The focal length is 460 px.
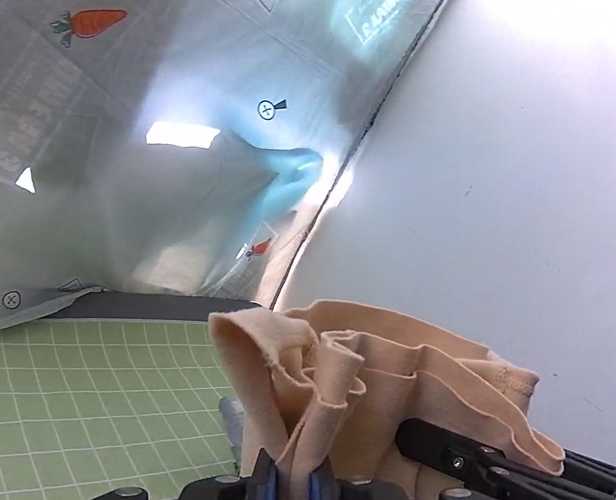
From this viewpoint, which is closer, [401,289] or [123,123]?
[123,123]

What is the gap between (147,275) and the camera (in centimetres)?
62.3

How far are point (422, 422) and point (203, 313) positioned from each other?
634mm

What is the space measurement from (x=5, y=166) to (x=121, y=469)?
34.9 cm

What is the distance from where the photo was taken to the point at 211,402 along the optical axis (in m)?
0.641

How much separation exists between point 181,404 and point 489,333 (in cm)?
47.7

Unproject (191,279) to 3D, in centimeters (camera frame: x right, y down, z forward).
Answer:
(-18.0, 4.2, 68.8)

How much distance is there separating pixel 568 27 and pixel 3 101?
853mm

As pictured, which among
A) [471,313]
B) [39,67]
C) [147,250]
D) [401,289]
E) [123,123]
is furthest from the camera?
[401,289]

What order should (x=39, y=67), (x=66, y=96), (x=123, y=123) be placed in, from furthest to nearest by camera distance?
(x=123, y=123) → (x=66, y=96) → (x=39, y=67)

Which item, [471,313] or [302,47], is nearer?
[302,47]

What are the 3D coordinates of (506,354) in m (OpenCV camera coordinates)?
(0.304, 0.148, 0.633)

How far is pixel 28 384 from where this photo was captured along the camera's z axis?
1.541ft

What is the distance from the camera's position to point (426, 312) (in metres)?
0.728

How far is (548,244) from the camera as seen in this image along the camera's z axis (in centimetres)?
62.8

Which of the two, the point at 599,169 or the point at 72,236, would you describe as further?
the point at 599,169

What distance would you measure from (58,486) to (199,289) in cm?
39.6

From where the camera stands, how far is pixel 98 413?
49.5 centimetres

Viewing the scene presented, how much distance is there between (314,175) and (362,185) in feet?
0.440

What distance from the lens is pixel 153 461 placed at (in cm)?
47.5

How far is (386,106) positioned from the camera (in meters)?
0.846

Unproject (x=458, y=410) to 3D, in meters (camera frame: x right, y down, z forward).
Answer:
(0.057, 0.058, 0.157)

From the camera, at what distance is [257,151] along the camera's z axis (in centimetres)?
62.2
